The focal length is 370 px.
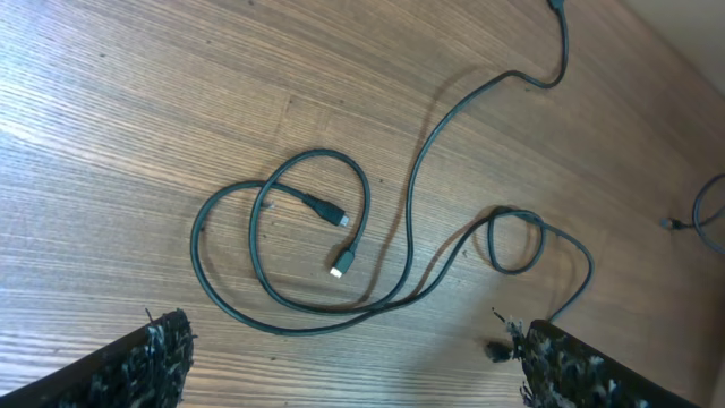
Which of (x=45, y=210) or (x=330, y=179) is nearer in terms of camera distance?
(x=45, y=210)

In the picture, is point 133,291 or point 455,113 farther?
point 455,113

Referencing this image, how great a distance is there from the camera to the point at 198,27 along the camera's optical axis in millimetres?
272

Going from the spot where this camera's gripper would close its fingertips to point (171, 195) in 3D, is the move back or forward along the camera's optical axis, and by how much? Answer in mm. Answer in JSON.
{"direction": "forward", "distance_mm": 180}

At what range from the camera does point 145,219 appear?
269 mm

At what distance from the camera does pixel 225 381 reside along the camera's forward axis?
1.007ft

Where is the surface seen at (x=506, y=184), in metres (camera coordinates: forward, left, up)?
(0.422, -0.165, 0.024)

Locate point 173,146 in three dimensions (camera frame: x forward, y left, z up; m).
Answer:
(0.273, 0.141, 0.044)

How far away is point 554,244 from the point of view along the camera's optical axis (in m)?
0.468

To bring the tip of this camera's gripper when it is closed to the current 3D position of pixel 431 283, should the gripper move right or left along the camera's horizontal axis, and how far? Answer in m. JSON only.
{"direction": "right", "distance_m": 0.072}

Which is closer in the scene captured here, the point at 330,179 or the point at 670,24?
the point at 330,179

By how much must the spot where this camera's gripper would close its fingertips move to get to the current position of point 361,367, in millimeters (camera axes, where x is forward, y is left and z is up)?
(267, 1, -127)

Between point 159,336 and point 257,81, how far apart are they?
0.829 ft

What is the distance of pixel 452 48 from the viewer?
371mm

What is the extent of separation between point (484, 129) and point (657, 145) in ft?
1.124

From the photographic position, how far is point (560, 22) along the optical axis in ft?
1.418

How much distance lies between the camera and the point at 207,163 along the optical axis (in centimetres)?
28.4

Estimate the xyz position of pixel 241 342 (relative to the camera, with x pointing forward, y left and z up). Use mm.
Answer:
(309, 103, -116)

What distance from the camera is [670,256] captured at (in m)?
0.594

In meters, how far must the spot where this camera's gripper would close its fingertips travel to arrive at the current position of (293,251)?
0.234

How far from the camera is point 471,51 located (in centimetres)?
38.1

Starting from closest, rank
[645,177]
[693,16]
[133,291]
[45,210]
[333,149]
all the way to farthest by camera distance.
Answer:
[45,210]
[133,291]
[333,149]
[693,16]
[645,177]

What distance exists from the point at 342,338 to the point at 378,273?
0.230 ft

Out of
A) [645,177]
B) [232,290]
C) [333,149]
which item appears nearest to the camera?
[232,290]

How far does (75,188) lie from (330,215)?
0.185 meters

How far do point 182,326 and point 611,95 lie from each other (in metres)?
0.573

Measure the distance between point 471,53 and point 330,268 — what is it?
26.2 cm
